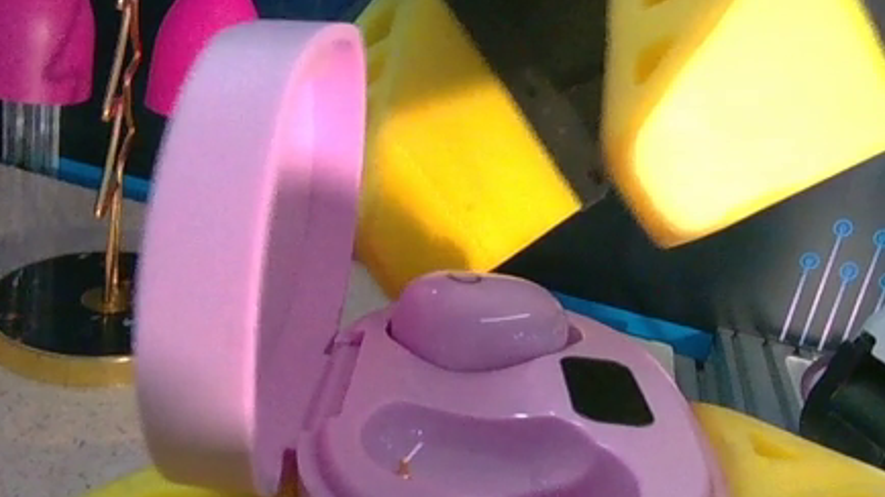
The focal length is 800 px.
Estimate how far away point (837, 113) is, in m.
0.09
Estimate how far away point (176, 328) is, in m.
0.05
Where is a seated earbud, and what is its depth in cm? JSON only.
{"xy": [463, 322], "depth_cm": 8.4}
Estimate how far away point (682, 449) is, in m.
0.07
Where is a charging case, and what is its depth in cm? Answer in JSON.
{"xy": [582, 471], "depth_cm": 7.2}
